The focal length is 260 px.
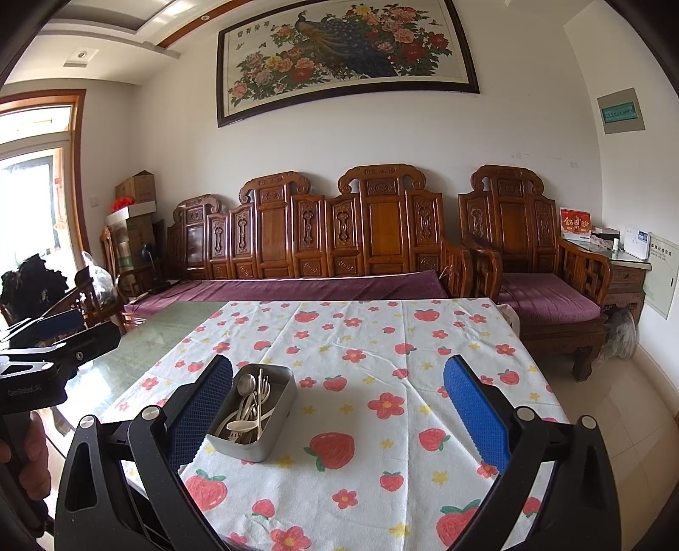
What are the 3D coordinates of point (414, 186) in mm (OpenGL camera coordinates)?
(441, 576, -1387)

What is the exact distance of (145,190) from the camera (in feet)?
5.595

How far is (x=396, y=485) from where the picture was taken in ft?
0.943

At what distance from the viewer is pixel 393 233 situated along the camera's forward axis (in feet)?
4.783

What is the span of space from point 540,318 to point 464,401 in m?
1.049

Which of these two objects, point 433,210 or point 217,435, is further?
point 433,210

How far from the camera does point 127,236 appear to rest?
1527mm

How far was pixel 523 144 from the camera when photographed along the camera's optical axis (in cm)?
115.2

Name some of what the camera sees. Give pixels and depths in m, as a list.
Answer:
- utensils [251,407]: 0.439 m
- tin [266,446]: 0.349 m
- cloth [382,339]: 0.667 m

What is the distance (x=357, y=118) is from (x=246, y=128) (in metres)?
0.775

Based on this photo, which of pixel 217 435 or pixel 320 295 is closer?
pixel 217 435

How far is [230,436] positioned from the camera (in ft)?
1.226

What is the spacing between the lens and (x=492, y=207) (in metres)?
1.290

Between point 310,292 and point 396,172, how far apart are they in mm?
845

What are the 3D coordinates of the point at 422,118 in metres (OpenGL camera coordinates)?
(0.503, 1.003, -1.275)

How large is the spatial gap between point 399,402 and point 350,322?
1.134ft

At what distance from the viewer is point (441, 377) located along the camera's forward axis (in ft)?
1.640

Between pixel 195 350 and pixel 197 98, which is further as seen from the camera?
pixel 197 98
